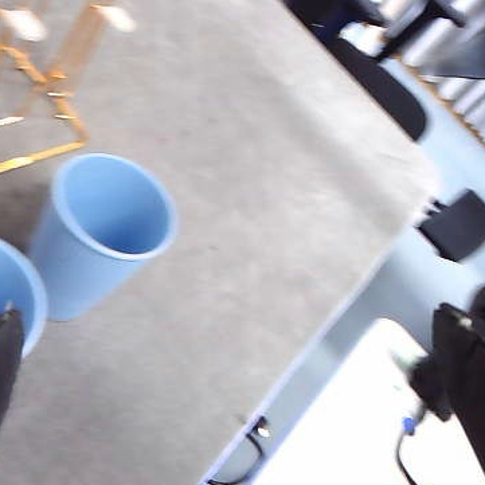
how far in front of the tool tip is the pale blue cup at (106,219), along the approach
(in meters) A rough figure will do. 0.30 metres.
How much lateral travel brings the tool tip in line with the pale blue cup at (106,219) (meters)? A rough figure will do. 0.09 metres left.
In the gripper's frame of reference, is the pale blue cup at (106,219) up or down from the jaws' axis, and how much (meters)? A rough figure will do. 0.09 metres down.
